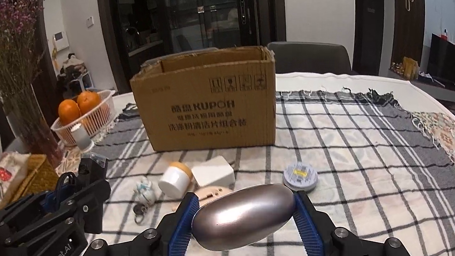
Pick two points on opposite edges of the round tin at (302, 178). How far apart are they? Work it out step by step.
Real span ≈ 5.0 cm
Edges: (283, 171), (317, 183)
Apparent span = √((317 - 283)² + (183 - 171)²) = 36 px
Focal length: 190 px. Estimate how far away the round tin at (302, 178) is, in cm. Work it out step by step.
Depth = focal length · real span / apparent span = 190 · 5.0 / 36 = 26.4 cm
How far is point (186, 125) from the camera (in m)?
0.311
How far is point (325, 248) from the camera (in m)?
0.066
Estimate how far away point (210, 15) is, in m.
1.282
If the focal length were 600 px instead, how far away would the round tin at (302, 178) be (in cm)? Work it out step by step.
Depth = focal length · real span / apparent span = 600 · 5.0 / 36 = 83.3 cm
